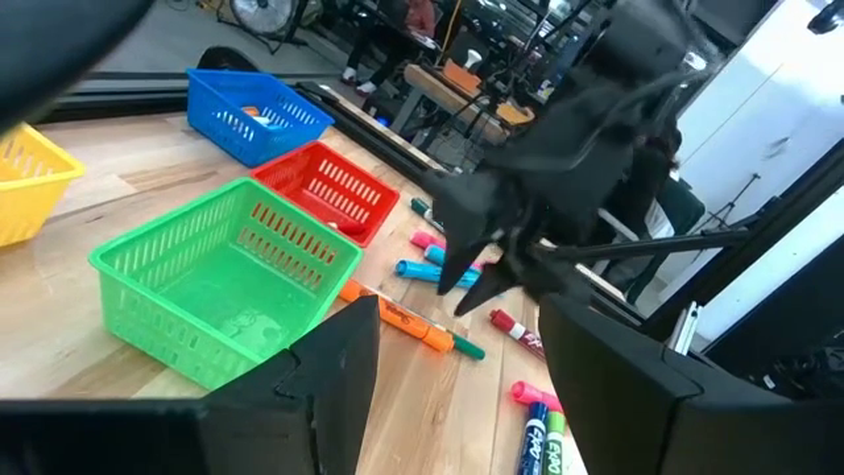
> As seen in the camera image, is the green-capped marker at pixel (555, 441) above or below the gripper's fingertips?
below
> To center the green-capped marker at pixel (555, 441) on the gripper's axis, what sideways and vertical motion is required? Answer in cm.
right: 10 cm / down: 23 cm
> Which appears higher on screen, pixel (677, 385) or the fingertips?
the fingertips
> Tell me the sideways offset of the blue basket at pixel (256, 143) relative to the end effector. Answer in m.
left: 0.19 m
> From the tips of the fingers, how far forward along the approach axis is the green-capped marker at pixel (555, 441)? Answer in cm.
19 cm
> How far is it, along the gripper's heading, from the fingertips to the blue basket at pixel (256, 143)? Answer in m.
0.36 m
